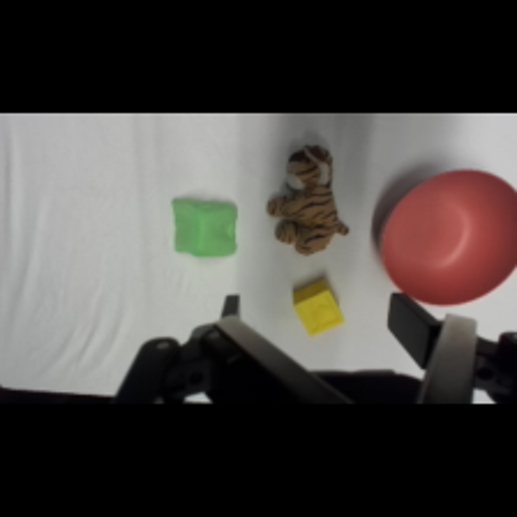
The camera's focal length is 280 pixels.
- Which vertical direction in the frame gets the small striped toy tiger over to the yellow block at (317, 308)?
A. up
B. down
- B
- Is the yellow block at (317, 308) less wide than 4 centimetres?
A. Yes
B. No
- B
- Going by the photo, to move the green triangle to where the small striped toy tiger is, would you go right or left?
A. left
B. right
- B
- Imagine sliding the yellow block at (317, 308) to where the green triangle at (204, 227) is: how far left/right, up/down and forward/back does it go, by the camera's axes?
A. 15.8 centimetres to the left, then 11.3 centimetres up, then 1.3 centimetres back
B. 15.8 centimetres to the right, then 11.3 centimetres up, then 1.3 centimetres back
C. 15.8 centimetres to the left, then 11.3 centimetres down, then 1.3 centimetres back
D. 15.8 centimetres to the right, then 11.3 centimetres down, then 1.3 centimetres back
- A
